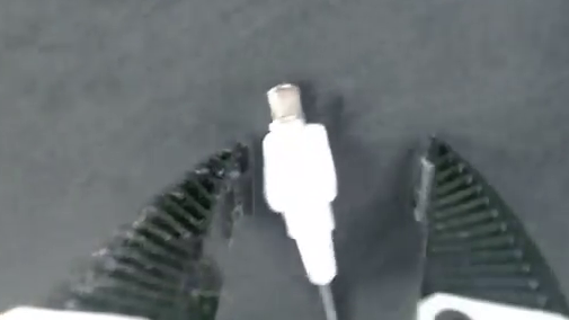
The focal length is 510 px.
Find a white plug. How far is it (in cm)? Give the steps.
Pixel: (299, 170)
Edge pixels: (265, 186), (336, 183)
Span in pixels = √((336 − 265)² + (186 − 183)²) = 71 px
Real span ≈ 1.6 cm
Depth = focal length × real span / span in pixels = 510 × 1.6 / 71 = 11.5 cm
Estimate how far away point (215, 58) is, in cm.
11.5
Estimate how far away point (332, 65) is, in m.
0.118
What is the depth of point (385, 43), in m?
0.116
